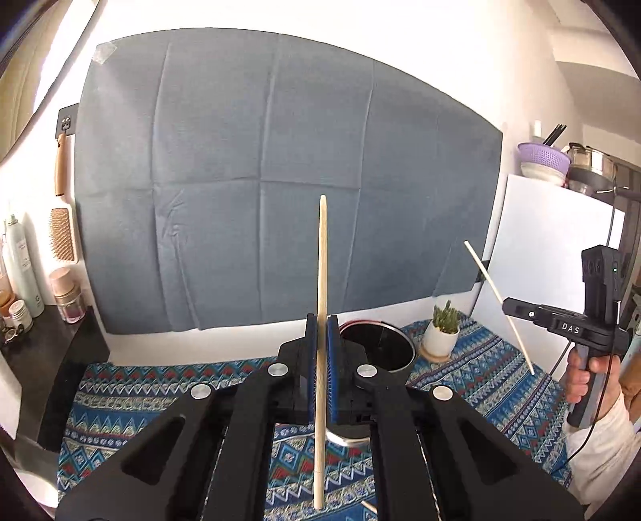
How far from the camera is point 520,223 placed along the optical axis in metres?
0.674

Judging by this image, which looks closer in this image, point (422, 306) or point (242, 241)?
point (242, 241)

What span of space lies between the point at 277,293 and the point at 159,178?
0.333 metres

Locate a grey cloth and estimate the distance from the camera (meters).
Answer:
[260, 161], 0.404 meters

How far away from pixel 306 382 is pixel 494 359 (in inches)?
24.74

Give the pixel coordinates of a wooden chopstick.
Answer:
[321,256]

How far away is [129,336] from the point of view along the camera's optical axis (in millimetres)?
416

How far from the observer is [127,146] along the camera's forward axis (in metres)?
0.295

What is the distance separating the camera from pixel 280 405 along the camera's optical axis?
2.63 inches

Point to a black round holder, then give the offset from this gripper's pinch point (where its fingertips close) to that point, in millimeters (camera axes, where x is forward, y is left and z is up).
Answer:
[377, 348], offset (201, -83, -91)

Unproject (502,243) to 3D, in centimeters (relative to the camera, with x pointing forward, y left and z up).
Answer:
(75.6, -70.5, 6.9)

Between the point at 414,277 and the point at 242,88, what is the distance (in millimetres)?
623

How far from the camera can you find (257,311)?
51.6 centimetres

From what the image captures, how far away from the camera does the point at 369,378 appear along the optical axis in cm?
7.4

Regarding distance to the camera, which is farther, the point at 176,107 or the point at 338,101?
the point at 338,101

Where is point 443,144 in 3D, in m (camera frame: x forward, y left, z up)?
(0.537, -0.325, 0.307)

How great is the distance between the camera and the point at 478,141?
58.5 centimetres

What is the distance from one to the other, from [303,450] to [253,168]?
0.457 m

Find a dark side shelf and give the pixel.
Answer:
(39, 345)

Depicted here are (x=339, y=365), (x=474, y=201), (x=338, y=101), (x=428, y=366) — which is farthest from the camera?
(x=474, y=201)

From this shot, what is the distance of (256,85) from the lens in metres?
0.345
